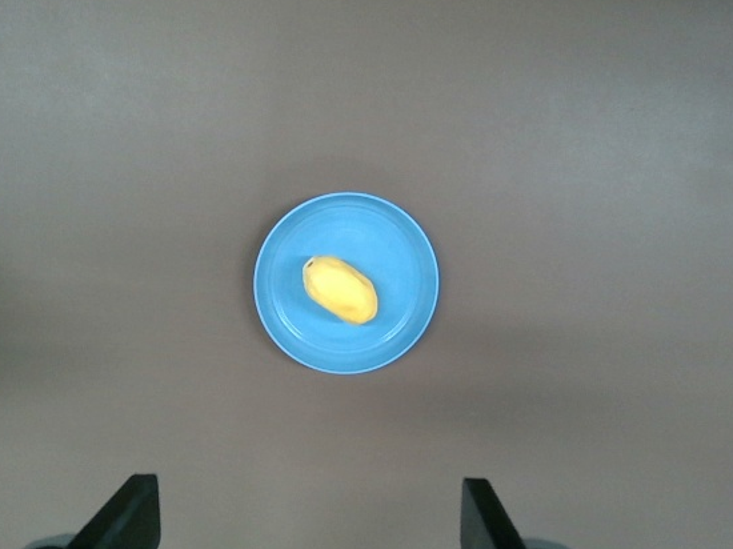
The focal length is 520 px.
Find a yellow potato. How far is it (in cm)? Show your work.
Position in the image: (335, 283)
Endpoints: (305, 265), (376, 313)
Size in pixels = √((376 - 305)² + (313 - 265)²) = 86 px
Actual size ≈ 8.7 cm
Depth = focal length × actual size / size in pixels = 520 × 8.7 / 86 = 52.6 cm
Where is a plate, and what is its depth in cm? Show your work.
Position in the image: (355, 227)
Endpoints: (255, 283), (439, 283)
Size in pixels = 439 - 255 = 184 px
Actual size ≈ 19.9 cm
Depth = focal length × actual size / size in pixels = 520 × 19.9 / 184 = 56.2 cm
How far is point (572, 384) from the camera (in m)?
0.619
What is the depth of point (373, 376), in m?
0.602
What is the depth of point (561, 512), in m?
0.655
